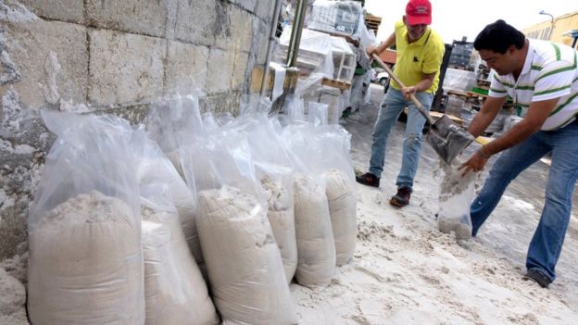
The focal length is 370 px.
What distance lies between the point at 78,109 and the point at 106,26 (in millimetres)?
305

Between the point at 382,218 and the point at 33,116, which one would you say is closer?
the point at 33,116

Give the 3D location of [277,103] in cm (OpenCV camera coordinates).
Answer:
(-11, -55, 348)

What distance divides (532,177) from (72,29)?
7.03 meters

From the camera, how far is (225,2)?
6.84 feet

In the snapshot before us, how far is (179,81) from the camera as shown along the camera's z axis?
1.83 meters

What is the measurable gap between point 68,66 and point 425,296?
191cm

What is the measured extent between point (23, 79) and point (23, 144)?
195 millimetres

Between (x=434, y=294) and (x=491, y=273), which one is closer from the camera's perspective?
(x=434, y=294)

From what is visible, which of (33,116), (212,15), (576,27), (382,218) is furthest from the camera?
(576,27)

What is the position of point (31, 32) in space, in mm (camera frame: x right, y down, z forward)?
(-720, -363, 1043)

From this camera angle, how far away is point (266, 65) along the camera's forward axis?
296 cm

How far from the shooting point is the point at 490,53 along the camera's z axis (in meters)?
2.37

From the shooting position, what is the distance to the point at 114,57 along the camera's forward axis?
4.47 feet

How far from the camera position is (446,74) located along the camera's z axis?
1114cm

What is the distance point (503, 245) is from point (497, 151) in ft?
3.42

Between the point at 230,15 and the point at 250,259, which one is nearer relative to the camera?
the point at 250,259

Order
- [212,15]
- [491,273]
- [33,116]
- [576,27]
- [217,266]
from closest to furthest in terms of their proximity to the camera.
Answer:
1. [33,116]
2. [217,266]
3. [212,15]
4. [491,273]
5. [576,27]

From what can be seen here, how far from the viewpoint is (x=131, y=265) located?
1.04 m

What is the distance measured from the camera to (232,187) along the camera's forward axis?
4.66 feet

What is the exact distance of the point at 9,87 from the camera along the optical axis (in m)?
1.01

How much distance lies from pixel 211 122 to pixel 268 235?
68 cm

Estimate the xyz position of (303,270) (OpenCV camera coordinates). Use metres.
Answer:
(0.07, 0.51, 1.77)
